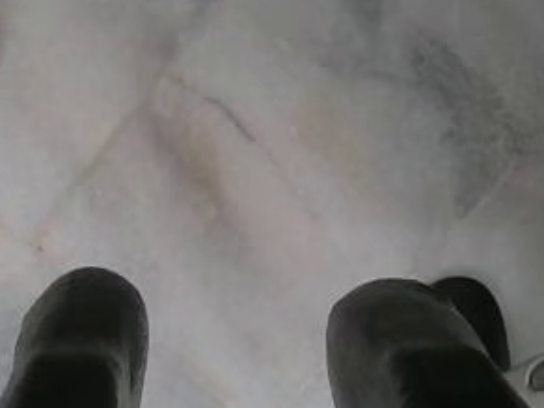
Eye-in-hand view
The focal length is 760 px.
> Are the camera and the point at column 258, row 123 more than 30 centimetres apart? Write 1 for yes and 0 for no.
1
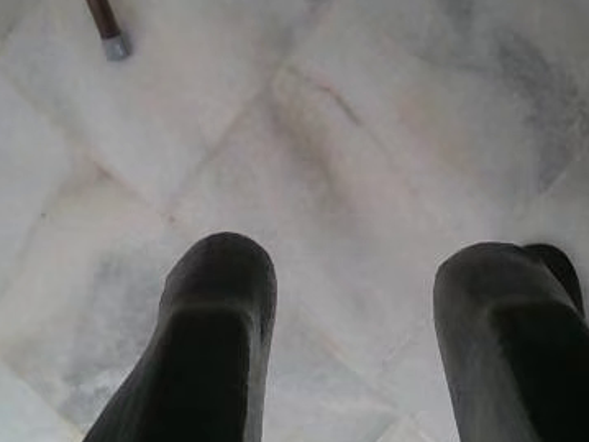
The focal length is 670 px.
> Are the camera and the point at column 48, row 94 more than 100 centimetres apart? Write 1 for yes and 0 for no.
0
